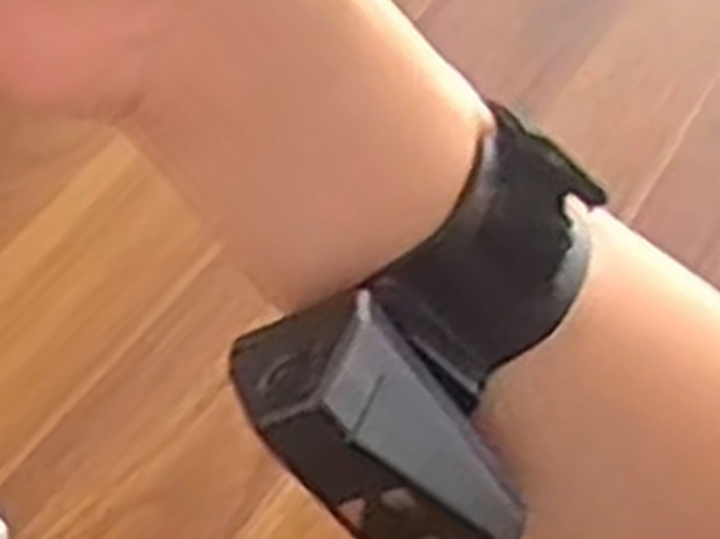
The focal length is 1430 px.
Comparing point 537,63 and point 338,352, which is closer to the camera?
point 338,352

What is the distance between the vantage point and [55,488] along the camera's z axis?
0.432 m

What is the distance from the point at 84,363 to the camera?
0.450 m

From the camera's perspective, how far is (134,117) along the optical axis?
0.291 metres

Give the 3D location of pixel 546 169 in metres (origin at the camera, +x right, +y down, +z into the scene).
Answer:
(0.040, -0.022, 0.316)

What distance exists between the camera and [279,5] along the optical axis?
0.281 m

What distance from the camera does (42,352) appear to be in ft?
1.481

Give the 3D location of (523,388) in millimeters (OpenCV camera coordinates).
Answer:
(36, 26, 331)

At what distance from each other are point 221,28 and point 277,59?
0.045 feet

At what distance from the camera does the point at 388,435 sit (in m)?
0.292

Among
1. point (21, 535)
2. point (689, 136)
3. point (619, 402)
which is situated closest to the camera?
point (619, 402)

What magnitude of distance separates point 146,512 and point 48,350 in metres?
0.062

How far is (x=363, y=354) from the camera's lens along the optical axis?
0.287 meters

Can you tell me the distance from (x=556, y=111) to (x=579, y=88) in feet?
0.042

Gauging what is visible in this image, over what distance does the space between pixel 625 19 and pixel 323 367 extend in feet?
1.144

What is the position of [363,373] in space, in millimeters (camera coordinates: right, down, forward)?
(0, 20, 285)

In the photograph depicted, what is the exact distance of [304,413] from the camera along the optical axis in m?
0.283

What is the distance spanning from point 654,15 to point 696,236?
0.353 ft

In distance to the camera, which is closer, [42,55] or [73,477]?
[42,55]

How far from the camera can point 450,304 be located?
31.7 cm

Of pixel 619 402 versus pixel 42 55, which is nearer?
pixel 42 55

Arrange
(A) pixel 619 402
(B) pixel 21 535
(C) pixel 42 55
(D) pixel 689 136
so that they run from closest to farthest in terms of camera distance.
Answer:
(C) pixel 42 55 → (A) pixel 619 402 → (B) pixel 21 535 → (D) pixel 689 136

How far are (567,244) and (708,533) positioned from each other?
7.9cm
